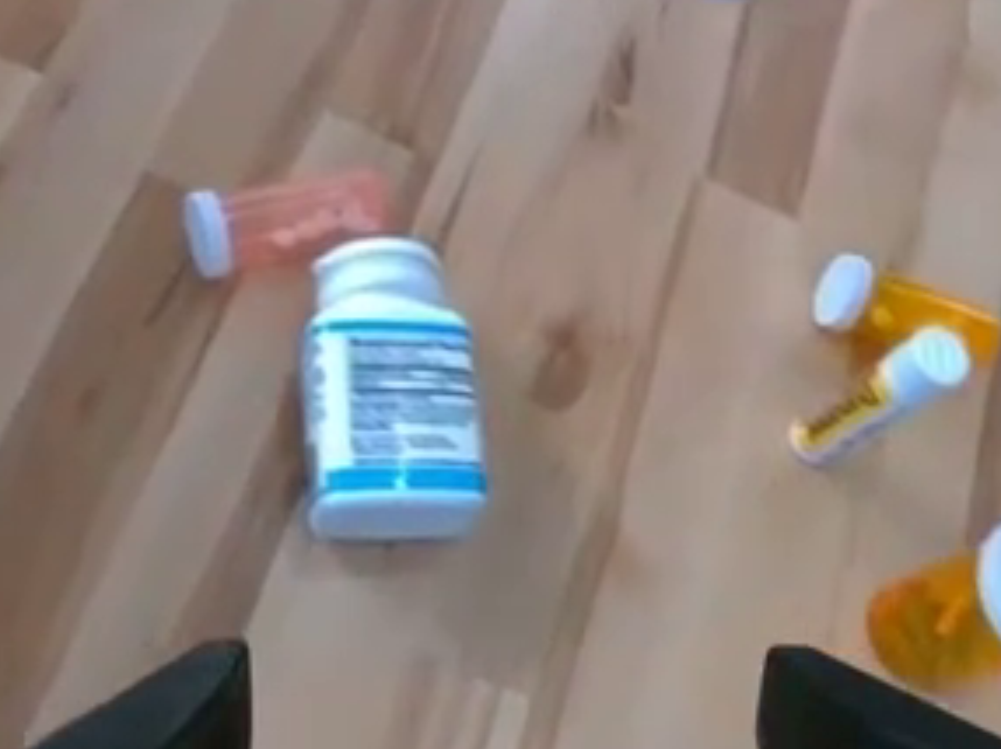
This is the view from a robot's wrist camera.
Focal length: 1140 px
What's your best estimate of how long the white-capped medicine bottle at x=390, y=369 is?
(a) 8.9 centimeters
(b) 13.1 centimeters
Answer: (a) 8.9 centimeters
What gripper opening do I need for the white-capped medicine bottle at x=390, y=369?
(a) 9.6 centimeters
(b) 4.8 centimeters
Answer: (b) 4.8 centimeters
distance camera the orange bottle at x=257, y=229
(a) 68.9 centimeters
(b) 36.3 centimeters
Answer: (b) 36.3 centimeters
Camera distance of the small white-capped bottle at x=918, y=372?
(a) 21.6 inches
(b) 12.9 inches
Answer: (b) 12.9 inches
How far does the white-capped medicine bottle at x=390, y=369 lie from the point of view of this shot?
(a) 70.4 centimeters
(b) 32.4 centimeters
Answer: (b) 32.4 centimeters
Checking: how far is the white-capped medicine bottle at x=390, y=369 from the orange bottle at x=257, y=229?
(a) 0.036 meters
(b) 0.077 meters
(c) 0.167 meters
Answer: (b) 0.077 meters
